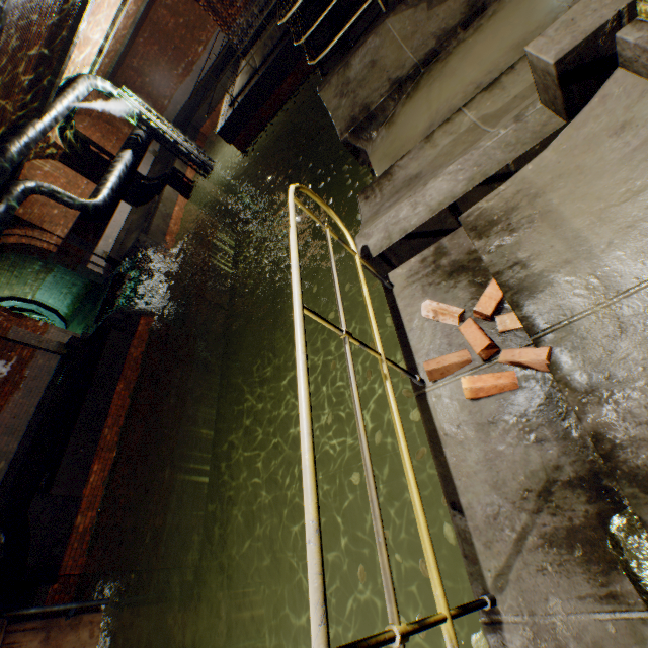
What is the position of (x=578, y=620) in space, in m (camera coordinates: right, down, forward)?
(1.13, 1.31, 1.44)

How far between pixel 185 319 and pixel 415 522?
11.2m

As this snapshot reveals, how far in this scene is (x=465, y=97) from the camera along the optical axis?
3793mm

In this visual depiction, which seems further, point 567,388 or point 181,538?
point 181,538

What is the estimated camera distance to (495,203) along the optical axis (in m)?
2.50

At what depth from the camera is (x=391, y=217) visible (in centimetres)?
303

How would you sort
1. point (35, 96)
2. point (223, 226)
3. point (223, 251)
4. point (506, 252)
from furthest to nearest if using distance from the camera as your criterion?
point (223, 226), point (223, 251), point (35, 96), point (506, 252)

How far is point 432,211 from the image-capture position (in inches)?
106

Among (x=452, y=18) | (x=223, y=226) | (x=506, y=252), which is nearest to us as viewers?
(x=506, y=252)

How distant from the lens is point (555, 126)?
7.38 ft

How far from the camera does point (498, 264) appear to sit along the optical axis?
2281 millimetres

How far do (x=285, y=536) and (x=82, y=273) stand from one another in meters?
13.3

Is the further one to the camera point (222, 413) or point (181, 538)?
point (222, 413)

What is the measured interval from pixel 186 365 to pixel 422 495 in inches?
371

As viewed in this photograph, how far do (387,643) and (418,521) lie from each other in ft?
1.82

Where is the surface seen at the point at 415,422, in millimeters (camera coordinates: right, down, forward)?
(2190, 2359, 7742)

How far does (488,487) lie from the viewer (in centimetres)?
187

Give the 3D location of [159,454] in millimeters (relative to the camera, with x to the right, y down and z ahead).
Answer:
(-5161, 4082, 10164)

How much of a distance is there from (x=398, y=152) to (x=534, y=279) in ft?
10.9

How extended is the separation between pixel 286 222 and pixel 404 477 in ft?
43.1

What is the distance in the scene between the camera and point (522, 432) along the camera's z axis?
187 centimetres

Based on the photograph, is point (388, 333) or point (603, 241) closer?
point (603, 241)

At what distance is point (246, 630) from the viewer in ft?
26.1
